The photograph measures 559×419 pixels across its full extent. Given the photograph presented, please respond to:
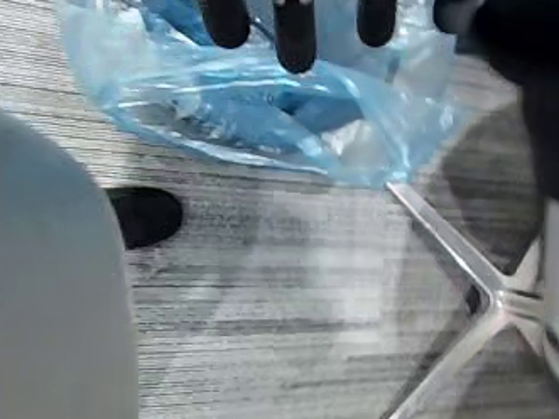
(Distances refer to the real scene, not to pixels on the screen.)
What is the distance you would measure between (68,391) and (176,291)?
0.448 m

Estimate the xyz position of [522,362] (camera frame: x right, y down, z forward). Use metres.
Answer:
(0.351, 0.219, 0.724)

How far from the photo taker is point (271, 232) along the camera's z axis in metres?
0.613

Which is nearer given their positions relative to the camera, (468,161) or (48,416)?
(48,416)

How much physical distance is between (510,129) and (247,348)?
0.471 m

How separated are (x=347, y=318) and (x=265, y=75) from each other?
41.3cm

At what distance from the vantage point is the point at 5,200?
0.443 feet

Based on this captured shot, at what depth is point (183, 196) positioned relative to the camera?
1.908ft

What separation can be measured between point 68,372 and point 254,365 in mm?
491

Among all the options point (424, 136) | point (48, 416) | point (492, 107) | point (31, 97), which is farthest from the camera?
point (492, 107)

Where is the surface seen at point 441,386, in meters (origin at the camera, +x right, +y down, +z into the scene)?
(0.208, 0.223, 0.657)

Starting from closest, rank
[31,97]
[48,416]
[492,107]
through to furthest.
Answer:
[48,416] → [31,97] → [492,107]

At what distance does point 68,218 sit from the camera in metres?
0.156

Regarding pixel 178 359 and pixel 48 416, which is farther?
pixel 178 359

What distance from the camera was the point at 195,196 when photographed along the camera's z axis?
585 millimetres

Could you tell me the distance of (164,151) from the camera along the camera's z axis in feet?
1.883

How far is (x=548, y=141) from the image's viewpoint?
0.180 feet

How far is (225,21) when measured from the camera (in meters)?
0.161

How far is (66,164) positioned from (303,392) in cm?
51.7

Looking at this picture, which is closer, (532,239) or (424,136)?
(424,136)

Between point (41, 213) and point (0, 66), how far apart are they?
45.7 cm

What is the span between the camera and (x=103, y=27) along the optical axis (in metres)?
0.306

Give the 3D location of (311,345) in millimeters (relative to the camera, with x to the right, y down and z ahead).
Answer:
(41, 161, 631)
